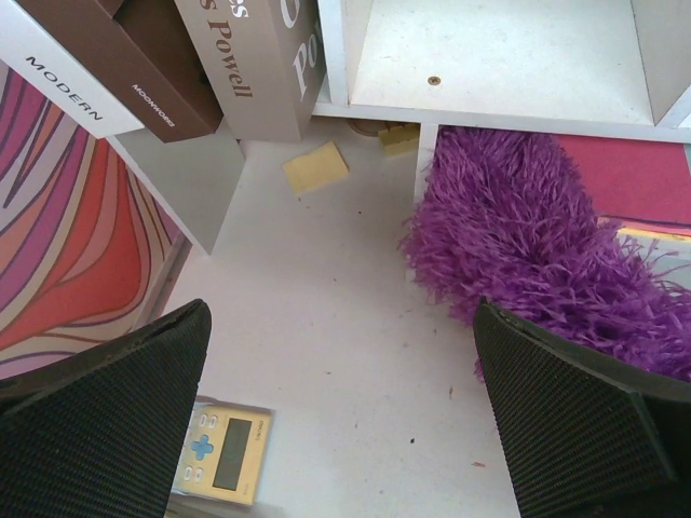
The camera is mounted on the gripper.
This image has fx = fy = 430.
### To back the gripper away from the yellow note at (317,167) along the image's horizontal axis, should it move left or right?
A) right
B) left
A) right

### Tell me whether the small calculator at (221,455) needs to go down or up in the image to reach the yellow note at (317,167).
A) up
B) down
A) up

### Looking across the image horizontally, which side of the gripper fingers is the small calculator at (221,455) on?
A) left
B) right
A) left

